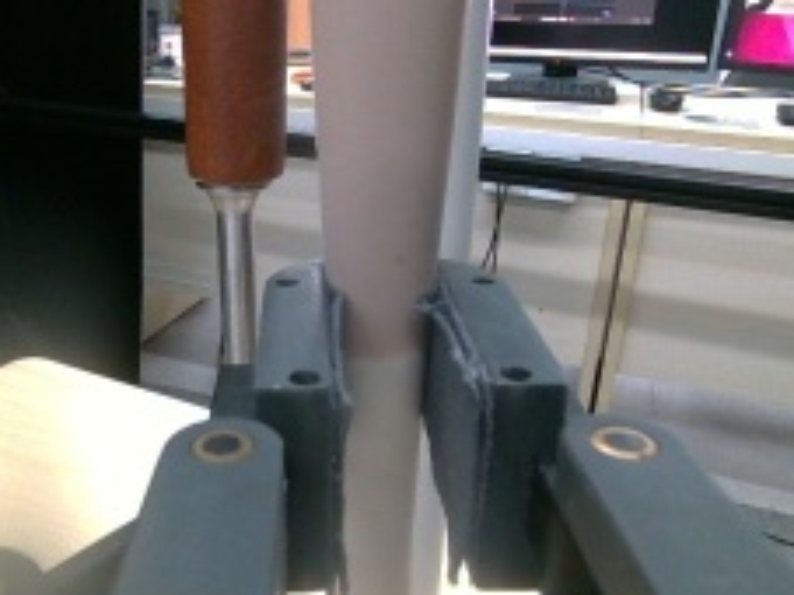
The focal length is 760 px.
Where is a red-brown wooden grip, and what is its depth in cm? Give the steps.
Location: (215, 12)
Edge pixels: (183, 22), (285, 22)
Size in the image = 285 - 183 = 102 px
Real size ≈ 2.1 cm
Depth = focal length · real size / size in the image = 760 · 2.1 / 102 = 15.6 cm
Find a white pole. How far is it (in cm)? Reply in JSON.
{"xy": [372, 33], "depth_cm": 8.1}
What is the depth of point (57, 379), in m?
0.647
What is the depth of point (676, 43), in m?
1.482
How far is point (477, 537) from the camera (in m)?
0.080
